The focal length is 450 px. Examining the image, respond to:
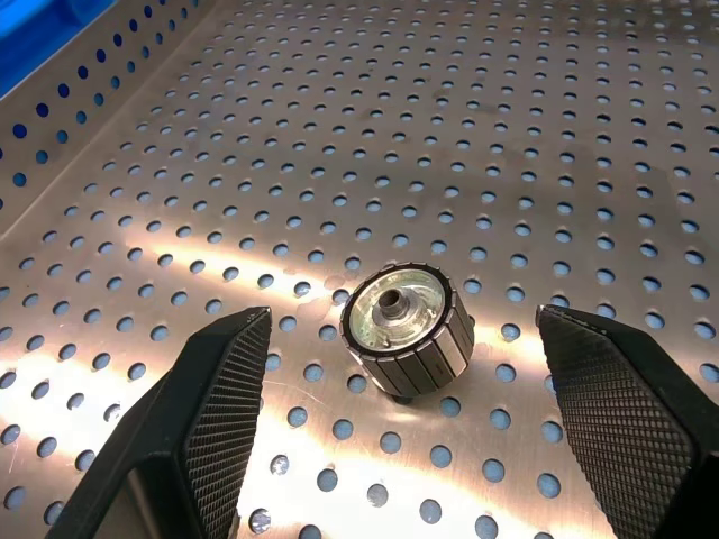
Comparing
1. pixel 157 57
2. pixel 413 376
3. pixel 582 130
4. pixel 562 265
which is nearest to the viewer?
pixel 413 376

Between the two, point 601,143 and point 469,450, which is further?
point 601,143

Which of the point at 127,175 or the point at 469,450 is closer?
the point at 469,450

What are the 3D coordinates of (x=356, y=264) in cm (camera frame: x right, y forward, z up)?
(0.2, 19.0, 0.2)

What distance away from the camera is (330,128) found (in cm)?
24.1

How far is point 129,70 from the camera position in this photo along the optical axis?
0.273 metres

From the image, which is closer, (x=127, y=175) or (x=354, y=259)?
(x=354, y=259)

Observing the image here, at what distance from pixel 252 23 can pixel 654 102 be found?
26.1 cm

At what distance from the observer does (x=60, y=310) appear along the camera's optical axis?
0.191 m

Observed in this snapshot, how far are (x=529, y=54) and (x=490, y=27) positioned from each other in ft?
0.137

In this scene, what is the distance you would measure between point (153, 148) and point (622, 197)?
0.789 feet

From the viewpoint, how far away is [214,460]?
2.67 inches

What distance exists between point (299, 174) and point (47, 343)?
13.2 centimetres

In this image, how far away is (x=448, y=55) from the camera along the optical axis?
0.885 feet

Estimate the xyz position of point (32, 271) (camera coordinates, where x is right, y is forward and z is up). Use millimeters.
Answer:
(-147, 203, -1)

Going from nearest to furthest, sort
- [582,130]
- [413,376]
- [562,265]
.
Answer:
1. [413,376]
2. [562,265]
3. [582,130]

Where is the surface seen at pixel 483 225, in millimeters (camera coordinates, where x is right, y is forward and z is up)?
(58, 197, 20)

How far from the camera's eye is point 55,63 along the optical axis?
22.5cm

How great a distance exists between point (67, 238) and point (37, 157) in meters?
0.052

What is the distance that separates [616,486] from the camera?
73 mm

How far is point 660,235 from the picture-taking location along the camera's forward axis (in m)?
0.182

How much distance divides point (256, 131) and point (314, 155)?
40 millimetres

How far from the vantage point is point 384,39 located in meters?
0.287
